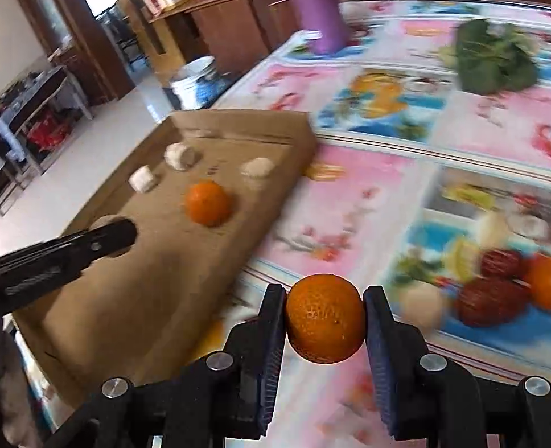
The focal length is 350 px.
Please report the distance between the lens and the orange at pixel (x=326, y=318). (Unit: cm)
10.2
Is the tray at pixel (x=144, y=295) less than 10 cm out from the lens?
No.
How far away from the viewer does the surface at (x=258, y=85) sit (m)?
0.455
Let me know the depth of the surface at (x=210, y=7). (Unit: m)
1.405
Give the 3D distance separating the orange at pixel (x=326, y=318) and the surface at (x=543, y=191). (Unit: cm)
20.5
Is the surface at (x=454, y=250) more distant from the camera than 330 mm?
No.
